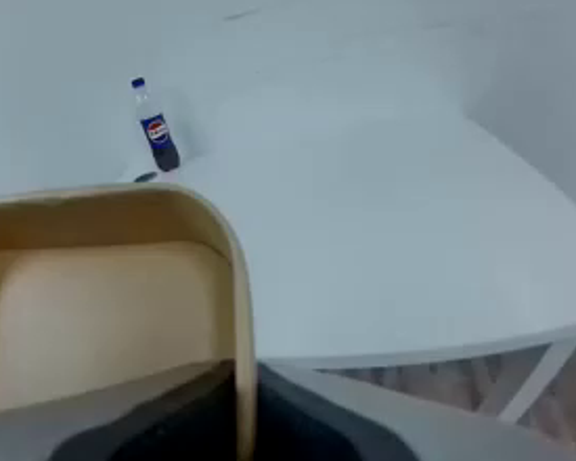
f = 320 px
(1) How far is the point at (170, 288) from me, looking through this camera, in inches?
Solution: ~5.4in
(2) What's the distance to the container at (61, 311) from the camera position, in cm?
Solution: ~13.3cm
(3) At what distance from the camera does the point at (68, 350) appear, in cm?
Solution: ~12.9cm
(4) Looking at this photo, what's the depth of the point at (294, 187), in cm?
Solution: ~58.5cm
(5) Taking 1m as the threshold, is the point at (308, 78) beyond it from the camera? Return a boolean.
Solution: False
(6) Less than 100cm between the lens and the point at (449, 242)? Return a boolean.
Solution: True
